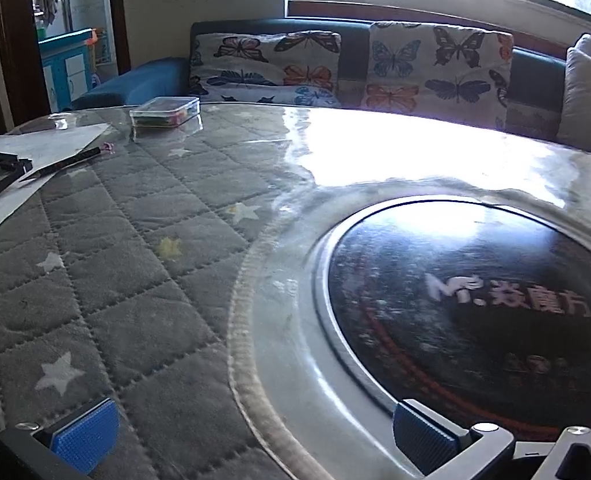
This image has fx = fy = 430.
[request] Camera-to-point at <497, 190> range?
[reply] About 35.1 cm.
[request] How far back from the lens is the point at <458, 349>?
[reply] Estimated at 19.4 cm.
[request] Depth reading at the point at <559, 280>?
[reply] The point at <559, 280> sits about 24.5 cm away.
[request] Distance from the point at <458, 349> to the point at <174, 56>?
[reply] Roughly 205.4 cm in a straight line.
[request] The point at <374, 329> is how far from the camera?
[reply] Somewhere near 20.4 cm.
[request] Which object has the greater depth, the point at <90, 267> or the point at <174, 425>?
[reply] The farther one is the point at <90, 267>.
